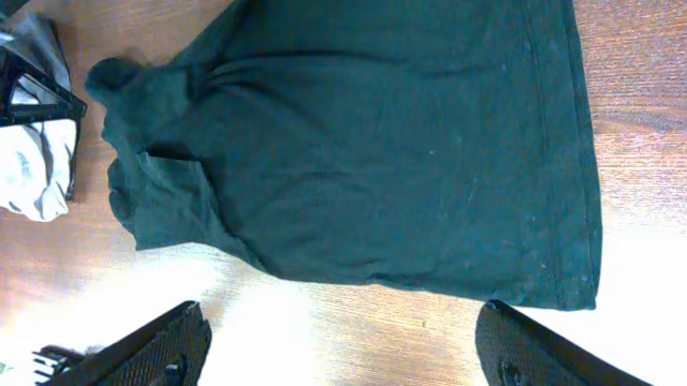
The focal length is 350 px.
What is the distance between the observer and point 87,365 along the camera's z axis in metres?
0.060

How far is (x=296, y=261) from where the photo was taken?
0.375 metres

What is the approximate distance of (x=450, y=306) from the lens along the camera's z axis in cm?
31.7

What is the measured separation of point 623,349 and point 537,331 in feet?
0.914

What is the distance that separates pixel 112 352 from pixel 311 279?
0.312 m

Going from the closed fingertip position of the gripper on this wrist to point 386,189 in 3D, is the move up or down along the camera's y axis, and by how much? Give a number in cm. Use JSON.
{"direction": "up", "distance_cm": 3.7}

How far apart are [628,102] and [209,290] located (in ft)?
1.502

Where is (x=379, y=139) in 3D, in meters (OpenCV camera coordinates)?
(0.037, -0.049, 0.332)

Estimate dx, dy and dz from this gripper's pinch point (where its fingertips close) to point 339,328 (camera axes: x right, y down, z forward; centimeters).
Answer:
(0.0, 10.8, 26.9)

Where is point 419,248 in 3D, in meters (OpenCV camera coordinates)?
(0.073, 0.052, 0.323)

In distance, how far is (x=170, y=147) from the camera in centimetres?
43.6

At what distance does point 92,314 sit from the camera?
53.4 cm

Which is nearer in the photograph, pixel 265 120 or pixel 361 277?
pixel 361 277

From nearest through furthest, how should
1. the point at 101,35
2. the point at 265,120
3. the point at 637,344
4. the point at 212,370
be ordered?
the point at 637,344 < the point at 265,120 < the point at 212,370 < the point at 101,35

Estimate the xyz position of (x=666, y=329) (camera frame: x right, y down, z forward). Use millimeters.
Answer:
(240, 102, 255)

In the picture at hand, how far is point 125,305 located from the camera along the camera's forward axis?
502 mm

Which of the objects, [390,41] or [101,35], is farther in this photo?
[101,35]

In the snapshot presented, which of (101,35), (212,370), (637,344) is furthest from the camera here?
(101,35)

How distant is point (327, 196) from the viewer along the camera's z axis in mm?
357

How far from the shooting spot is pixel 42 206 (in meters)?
0.492

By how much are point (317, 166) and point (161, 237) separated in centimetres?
24.1

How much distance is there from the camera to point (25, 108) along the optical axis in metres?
0.309

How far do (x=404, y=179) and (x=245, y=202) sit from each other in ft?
0.607

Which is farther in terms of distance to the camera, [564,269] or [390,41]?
[390,41]

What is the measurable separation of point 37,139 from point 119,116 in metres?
0.134

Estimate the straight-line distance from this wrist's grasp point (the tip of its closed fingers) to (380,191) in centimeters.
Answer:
24.6

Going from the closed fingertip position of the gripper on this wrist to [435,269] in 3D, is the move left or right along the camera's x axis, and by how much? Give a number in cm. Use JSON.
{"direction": "right", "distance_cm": 8.7}
